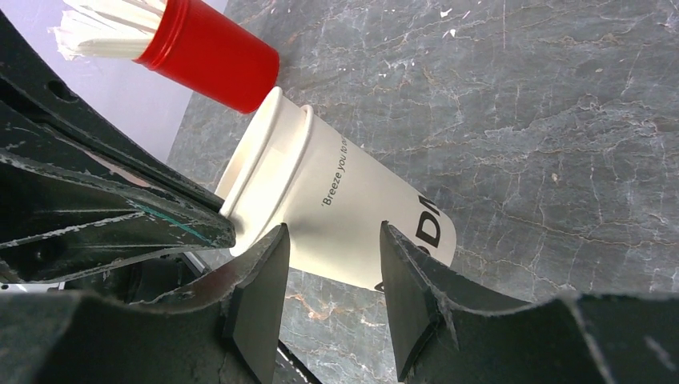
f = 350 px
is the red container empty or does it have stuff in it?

It has a bunch of thin white sticks or straws in it.

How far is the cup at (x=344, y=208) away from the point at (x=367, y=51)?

26.3 centimetres

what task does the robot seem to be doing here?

It seems to be picking up or placing a white paper cup on a grey surface.

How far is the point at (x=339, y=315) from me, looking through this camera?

30.9 centimetres

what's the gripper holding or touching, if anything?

A black gripper finger at the left is at the rim of the white paper cup.

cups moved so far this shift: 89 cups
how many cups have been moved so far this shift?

89 cups

